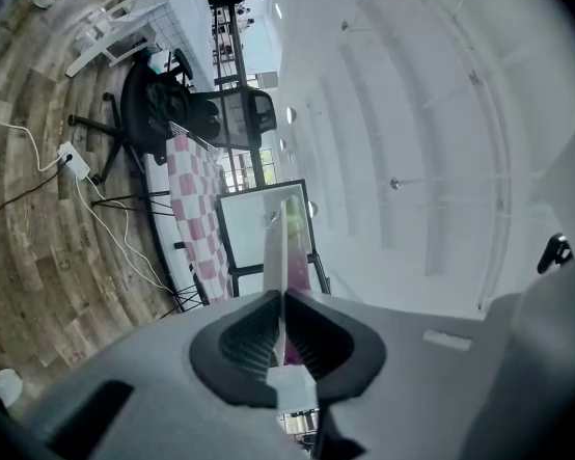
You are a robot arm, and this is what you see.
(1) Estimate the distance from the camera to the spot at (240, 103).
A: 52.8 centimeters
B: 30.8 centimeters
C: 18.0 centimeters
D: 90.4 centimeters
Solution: D
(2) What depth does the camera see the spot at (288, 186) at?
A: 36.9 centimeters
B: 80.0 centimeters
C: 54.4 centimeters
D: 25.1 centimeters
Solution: B
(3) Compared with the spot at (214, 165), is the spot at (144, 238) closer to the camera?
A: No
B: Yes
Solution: A
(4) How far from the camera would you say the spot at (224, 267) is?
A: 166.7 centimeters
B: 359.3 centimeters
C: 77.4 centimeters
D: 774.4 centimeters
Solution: C
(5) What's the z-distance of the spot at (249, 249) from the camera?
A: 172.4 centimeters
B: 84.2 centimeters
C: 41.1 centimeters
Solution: B
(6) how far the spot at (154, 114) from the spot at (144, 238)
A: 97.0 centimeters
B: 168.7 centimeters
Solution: A
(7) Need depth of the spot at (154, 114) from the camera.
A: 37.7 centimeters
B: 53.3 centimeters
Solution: B
